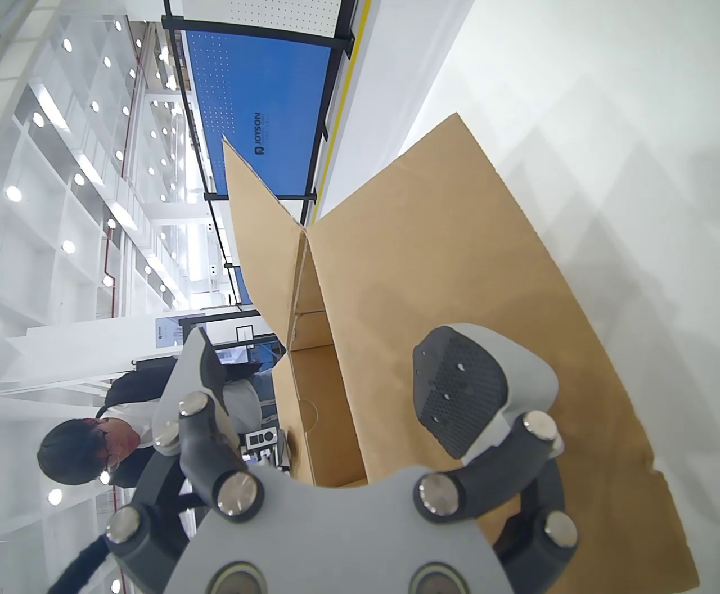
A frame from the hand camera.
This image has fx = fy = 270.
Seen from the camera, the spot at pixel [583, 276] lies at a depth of 170mm.
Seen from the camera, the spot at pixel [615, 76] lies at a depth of 129mm.
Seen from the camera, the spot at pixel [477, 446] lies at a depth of 80mm.
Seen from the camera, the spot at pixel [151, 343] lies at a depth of 3679mm.
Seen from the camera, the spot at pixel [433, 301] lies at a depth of 138mm.
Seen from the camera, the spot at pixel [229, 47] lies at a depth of 1521mm.
